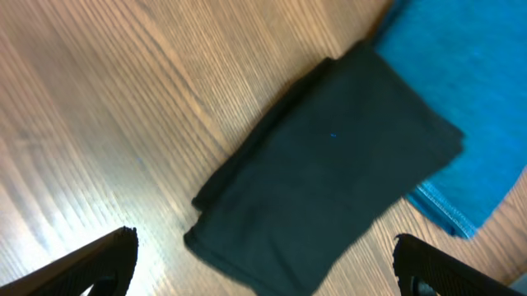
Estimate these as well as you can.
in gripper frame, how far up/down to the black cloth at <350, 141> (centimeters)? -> Down: 2 cm
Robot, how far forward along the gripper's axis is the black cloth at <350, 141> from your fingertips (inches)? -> 5 in
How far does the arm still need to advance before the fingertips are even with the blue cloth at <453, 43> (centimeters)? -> 22 cm
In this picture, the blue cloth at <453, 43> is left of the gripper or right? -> Right
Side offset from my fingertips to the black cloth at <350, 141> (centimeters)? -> Right: 7 cm
